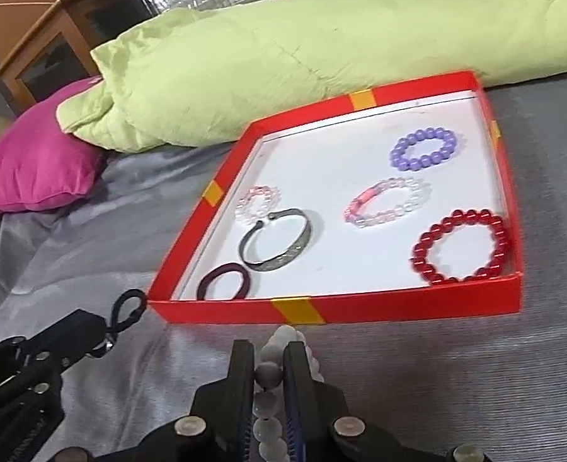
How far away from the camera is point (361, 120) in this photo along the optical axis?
0.400m

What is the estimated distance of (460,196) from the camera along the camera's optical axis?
25.5 centimetres

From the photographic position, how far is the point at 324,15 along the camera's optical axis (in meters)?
0.383

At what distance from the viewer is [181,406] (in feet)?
0.757

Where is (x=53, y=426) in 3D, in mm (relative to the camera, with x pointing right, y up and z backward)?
(-97, -82, -127)

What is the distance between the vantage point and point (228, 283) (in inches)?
11.83

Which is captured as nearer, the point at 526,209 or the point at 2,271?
the point at 526,209

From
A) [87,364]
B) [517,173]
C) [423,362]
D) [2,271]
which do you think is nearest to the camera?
[423,362]

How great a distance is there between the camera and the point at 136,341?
1.003 ft

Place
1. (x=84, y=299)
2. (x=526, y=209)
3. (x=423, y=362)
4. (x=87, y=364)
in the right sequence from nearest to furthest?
(x=423, y=362), (x=526, y=209), (x=87, y=364), (x=84, y=299)

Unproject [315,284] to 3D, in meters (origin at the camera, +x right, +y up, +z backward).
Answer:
(0.022, -0.036, -0.259)

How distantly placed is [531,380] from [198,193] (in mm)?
401

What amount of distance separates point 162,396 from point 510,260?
24.2 cm

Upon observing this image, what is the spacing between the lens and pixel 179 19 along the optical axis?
0.599 metres

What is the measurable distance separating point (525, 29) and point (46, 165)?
29.63 inches

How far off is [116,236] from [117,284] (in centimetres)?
12.0

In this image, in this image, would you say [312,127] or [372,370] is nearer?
[372,370]

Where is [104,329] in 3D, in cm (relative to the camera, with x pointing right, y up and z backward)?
(-10.6, -5.8, -20.7)

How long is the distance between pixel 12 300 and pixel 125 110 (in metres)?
0.377

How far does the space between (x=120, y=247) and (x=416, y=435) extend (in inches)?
16.40

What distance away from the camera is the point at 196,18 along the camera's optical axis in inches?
23.58

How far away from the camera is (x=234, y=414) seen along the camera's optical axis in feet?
0.271

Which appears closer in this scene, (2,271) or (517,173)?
(517,173)
